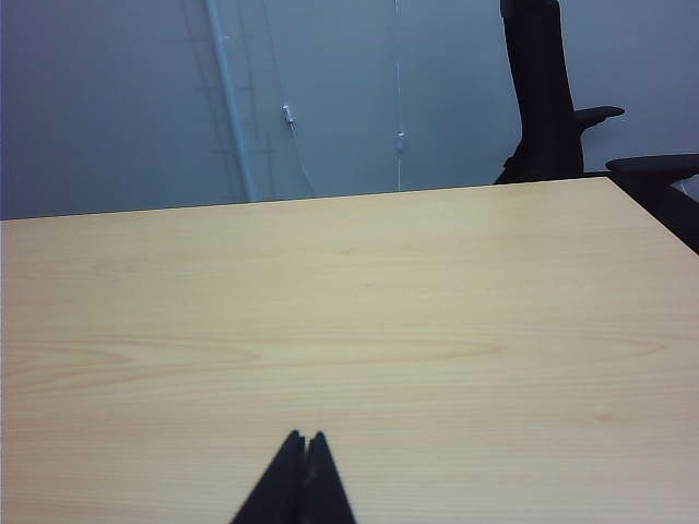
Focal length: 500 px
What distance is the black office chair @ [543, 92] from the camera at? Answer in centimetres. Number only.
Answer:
141.9
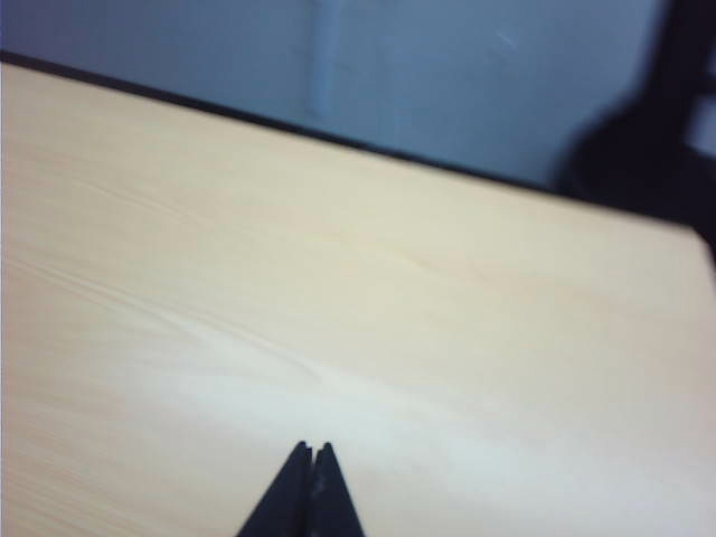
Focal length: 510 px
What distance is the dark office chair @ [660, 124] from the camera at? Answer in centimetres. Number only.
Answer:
137.7
